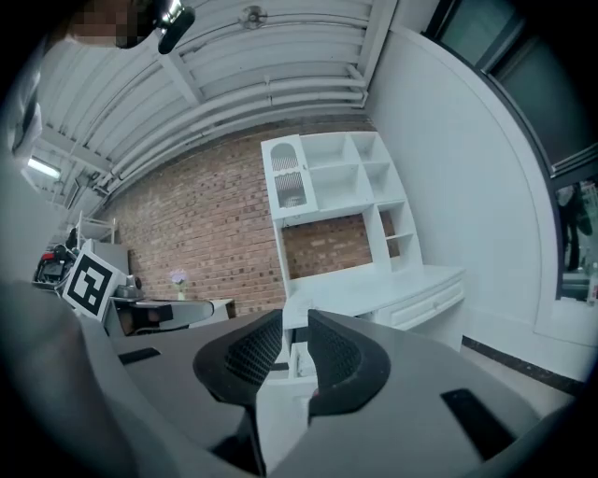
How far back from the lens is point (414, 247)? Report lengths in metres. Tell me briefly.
Looks like 0.889 m.
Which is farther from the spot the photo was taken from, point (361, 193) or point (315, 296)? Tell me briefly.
Point (361, 193) is more distant.
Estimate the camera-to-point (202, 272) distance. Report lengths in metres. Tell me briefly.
Roughly 1.168 m from the viewpoint.
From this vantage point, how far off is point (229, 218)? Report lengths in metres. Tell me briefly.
The depth is 1.222 m.
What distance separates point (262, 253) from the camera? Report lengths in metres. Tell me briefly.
1.183 m or so.
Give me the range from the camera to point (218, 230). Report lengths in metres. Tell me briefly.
It's 1.211 m away.
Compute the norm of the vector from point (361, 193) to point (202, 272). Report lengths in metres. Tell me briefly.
Estimated: 1.555 m.
